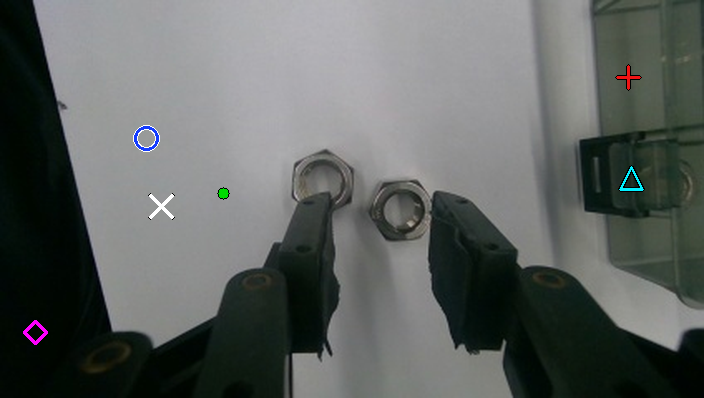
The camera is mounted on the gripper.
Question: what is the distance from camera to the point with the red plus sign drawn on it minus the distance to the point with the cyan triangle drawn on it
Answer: 2.2 cm

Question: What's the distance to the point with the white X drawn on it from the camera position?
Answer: 13.3 cm

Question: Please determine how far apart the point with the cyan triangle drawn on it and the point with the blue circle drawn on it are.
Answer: 16.2 cm

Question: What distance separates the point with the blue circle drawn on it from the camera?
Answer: 13.0 cm

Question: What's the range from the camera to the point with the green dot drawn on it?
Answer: 13.3 cm

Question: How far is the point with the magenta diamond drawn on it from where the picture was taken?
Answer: 16.4 cm

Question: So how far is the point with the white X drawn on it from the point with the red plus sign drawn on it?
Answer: 17.9 cm

